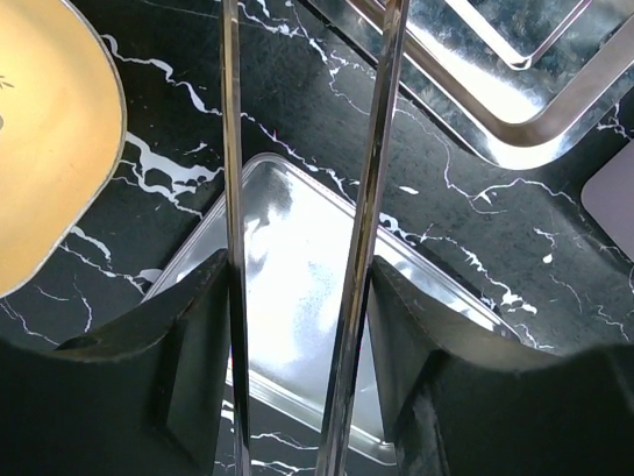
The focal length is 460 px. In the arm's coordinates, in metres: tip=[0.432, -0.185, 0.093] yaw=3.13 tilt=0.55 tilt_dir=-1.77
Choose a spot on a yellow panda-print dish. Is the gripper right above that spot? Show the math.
Yellow panda-print dish: pixel (6, 142)
Where the gripper would land: (288, 195)
Error right in the image ≈ -0.124 m
Error up in the image ≈ 0.027 m
Image right, in the arm's axes = (cos(yaw), sin(yaw)) = (cos(3.13), sin(3.13)) = (-1.000, 0.012)
Image up, in the arm's axes = (-sin(yaw), cos(yaw)) = (-0.012, -1.000)
Move = error right × image right + error up × image up = -0.124 × (-1.000, 0.012) + 0.027 × (-0.012, -1.000) = (0.124, -0.028) m
Goal = tip + move = (0.432, -0.185) + (0.124, -0.028) = (0.556, -0.213) m
Distance to move = √(0.124² + (-0.028)²) = 0.127 m
Lined up (within 0.02 m)? 0.127 ≥ 0.02, so no
